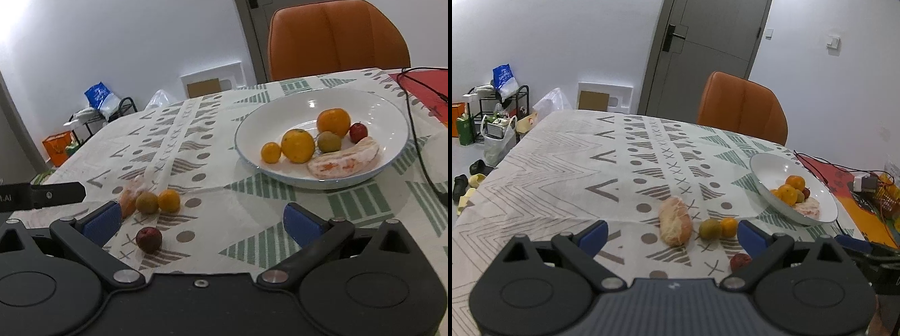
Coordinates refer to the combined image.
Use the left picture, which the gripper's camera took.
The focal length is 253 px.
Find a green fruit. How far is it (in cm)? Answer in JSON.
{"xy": [146, 203], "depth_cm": 27.2}
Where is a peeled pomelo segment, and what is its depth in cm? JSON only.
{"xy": [344, 158], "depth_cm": 21.6}
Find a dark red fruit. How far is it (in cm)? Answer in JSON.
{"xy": [149, 239], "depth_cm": 22.2}
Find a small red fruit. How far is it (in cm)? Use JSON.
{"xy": [358, 132], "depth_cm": 25.3}
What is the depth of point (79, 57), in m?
1.934
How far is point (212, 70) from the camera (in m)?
1.739
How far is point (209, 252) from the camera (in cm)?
20.8
